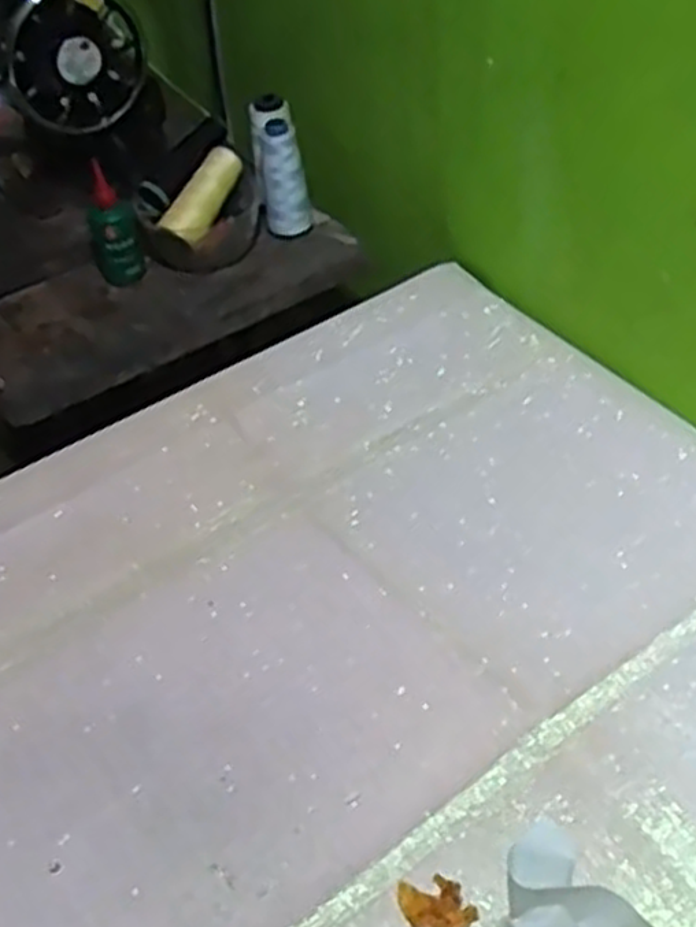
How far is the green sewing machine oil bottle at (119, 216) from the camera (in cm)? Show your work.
Opposite edges: (94, 158), (126, 287)
Real span: about 12.8 cm
Span in pixels = sqrt((126 - 94)^2 + (287 - 158)^2) = 133 px
Focal length: about 990 px
Depth = focal length * real span / span in pixels = 990 * 12.8 / 133 = 95.3 cm
